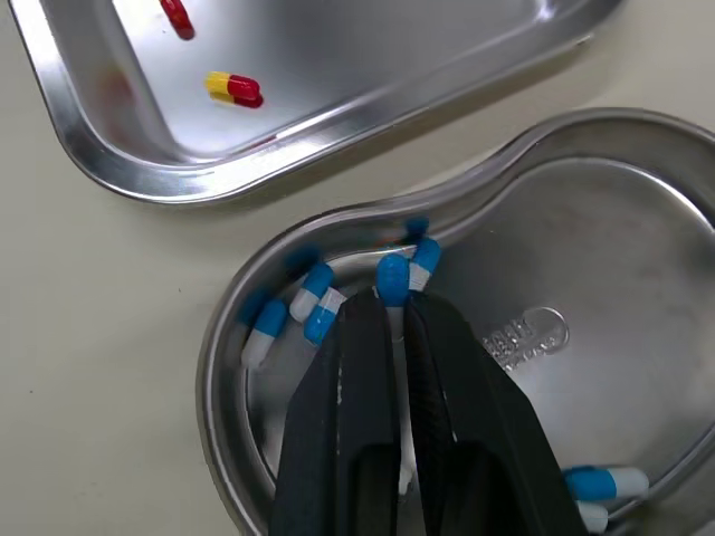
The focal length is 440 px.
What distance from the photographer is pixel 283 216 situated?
0.500ft

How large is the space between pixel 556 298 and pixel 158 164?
5.32 inches

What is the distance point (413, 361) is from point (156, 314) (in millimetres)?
96

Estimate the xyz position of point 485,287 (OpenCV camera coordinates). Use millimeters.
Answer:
(43, 6, 143)

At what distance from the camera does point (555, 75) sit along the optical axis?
166 millimetres

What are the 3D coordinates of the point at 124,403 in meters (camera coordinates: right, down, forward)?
(-0.072, 0.042, 0.135)

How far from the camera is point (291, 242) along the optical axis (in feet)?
0.404

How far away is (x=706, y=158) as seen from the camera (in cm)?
14.0

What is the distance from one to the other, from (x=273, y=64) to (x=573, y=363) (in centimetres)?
15.7

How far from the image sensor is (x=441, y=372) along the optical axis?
0.069 m

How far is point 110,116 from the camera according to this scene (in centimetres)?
14.3

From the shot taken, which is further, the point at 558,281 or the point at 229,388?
the point at 558,281

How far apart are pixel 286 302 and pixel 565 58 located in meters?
0.143

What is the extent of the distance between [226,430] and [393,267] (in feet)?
0.206

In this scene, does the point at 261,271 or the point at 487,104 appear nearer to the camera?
the point at 261,271

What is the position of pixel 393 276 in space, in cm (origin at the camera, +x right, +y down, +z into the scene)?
(1.0, 0.1, 10.8)

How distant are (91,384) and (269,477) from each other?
6.5 cm

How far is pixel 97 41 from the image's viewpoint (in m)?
0.160

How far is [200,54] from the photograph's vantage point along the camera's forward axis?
0.561 ft

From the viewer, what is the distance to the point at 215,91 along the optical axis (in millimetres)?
162

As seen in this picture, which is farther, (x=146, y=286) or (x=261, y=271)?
(x=146, y=286)
